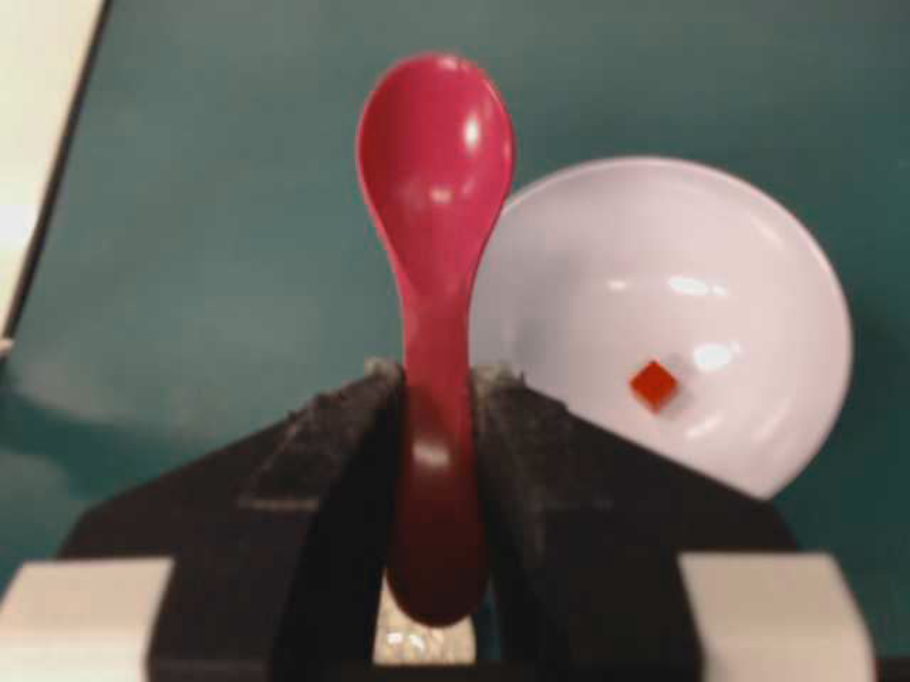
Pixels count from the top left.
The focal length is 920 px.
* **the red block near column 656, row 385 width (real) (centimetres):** 1.8
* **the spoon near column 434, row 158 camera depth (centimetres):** 16.7
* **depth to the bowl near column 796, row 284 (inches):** 13.9
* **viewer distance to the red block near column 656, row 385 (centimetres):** 38.9
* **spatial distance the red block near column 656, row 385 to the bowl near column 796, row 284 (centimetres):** 7.1
